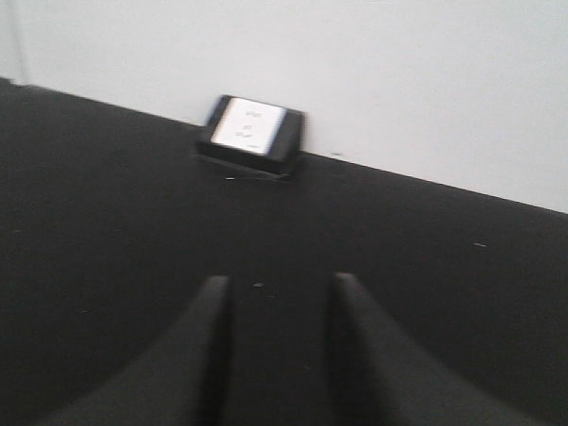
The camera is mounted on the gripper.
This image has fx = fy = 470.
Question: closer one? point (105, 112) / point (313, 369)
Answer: point (313, 369)

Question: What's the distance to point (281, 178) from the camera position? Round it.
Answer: 68 centimetres

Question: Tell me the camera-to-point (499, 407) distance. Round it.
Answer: 7 centimetres

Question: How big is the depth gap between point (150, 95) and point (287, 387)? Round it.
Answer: 40 centimetres

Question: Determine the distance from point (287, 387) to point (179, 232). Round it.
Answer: 24 centimetres

